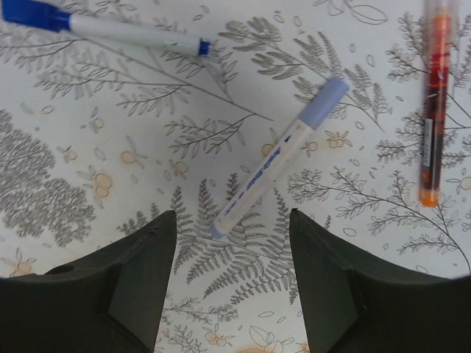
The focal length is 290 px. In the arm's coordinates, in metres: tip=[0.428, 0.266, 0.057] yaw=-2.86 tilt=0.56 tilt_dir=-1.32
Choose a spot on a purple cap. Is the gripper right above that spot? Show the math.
Purple cap: at (334, 90)
Spot straight below the gripper: (232, 189)
Gap right in the picture: about 0.059 m
Gap up in the picture: about 0.062 m
Picture right, in the arm's axes = (cos(yaw), sin(yaw)) = (cos(-2.86), sin(-2.86)) = (-0.961, -0.278)
Picture up, in the arm's axes = (-sin(yaw), cos(yaw)) = (0.278, -0.961)
Move = gap right * picture right + gap up * picture up = 0.059 * (-0.961, -0.278) + 0.062 * (0.278, -0.961) = (-0.039, -0.076) m
Target = tip + move = (0.428, 0.266) + (-0.039, -0.076) = (0.389, 0.190) m
Distance to move = sqrt((-0.039)^2 + (-0.076)^2) = 0.085 m
Lined up (within 0.02 m)? 0.085 >= 0.02, so no
